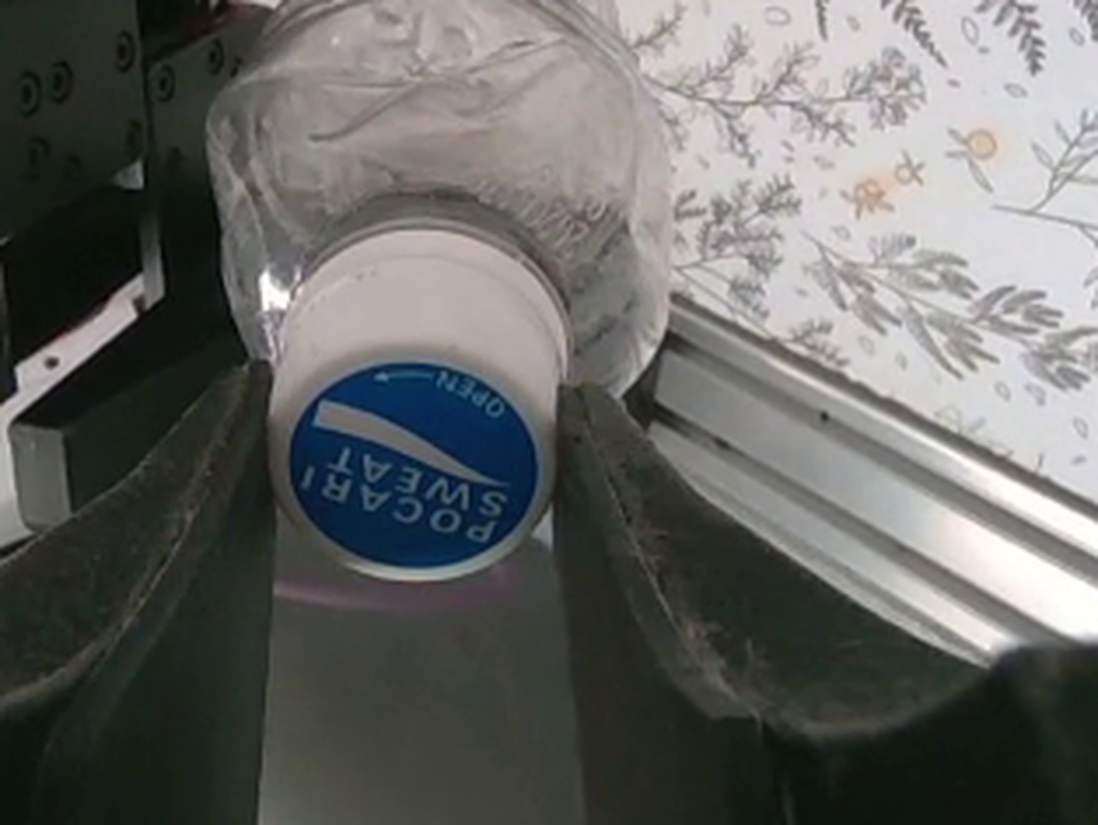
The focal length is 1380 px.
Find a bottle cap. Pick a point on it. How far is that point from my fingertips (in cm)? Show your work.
Where the fingertips would meet: at (420, 402), depth: about 14.9 cm
Bottle cap: at (424, 337), depth: about 13.1 cm
Forward = object depth - fingertip depth = 13.1 - 14.9 = -1.8 cm
Right of the fingertips: about 0.1 cm
Down from the fingertips: about -0.9 cm
Total distance = sqrt(forward^2 + right^2 + down^2) = sqrt((-1.8)^2 + 0.1^2 + (-0.9)^2) = 2.0 cm
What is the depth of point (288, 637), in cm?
78.9
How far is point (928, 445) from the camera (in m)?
0.431
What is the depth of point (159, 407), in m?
0.215
